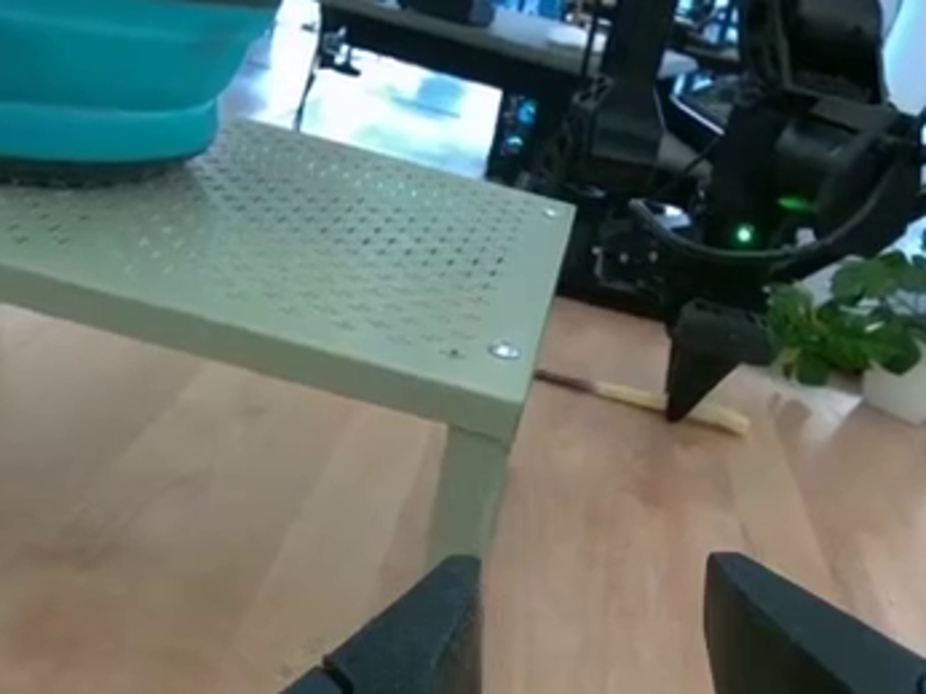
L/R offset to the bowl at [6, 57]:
15.6 cm to the left
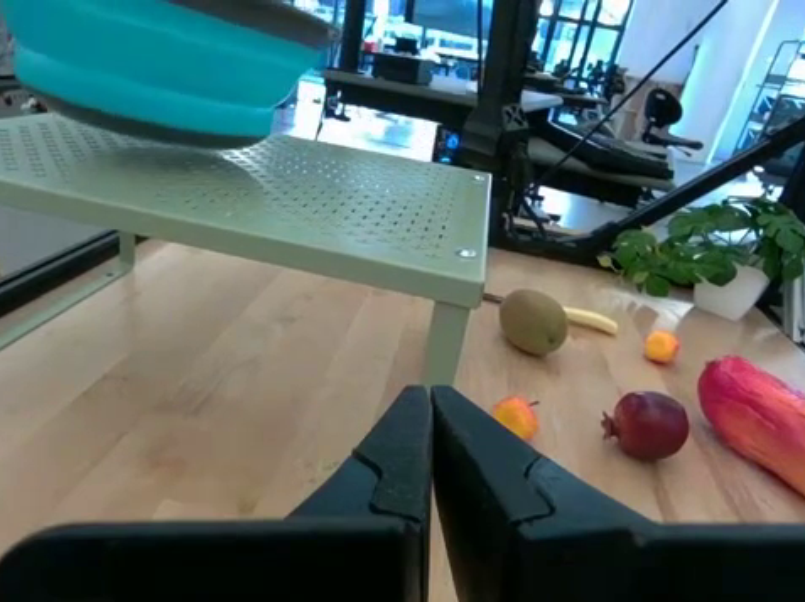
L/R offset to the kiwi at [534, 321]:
12.5 cm to the right
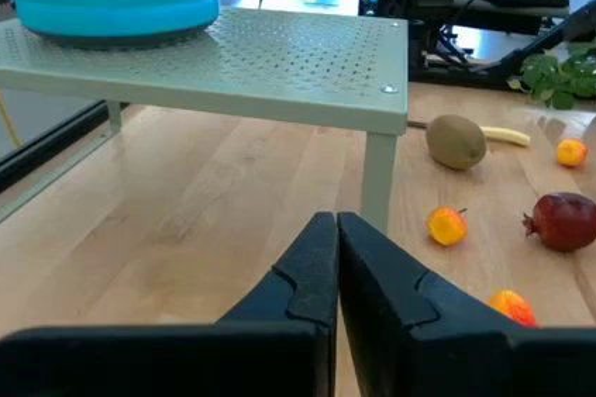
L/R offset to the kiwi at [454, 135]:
15.5 cm to the right
